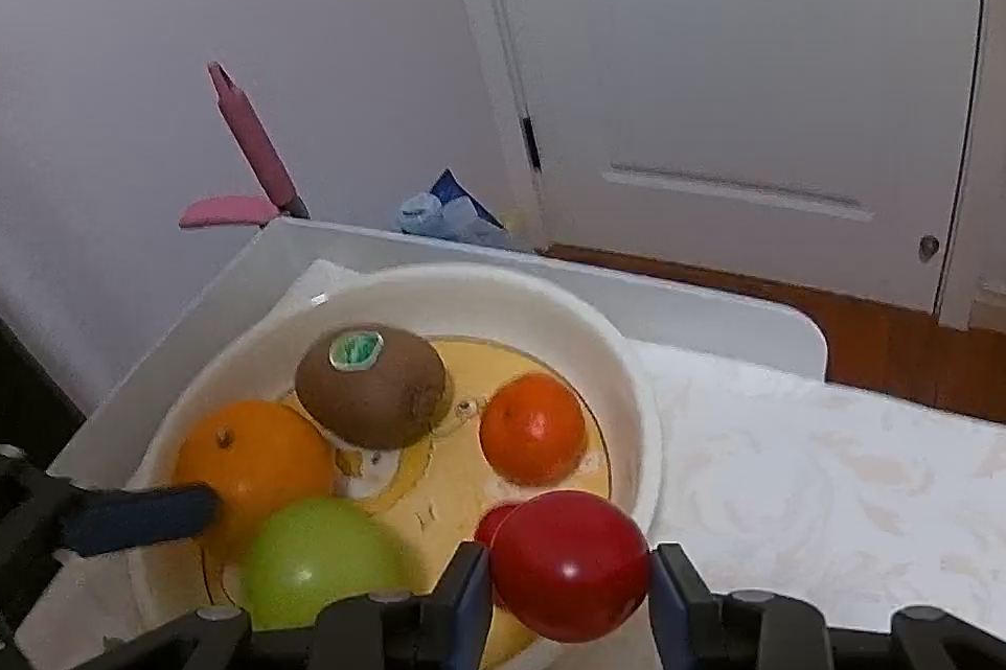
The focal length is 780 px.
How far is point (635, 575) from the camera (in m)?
0.134
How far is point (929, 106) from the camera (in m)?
0.997
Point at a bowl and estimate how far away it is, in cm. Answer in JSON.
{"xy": [644, 403], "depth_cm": 25.9}
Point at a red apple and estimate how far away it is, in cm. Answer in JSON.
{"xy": [571, 579], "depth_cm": 12.9}
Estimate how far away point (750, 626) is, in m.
0.100
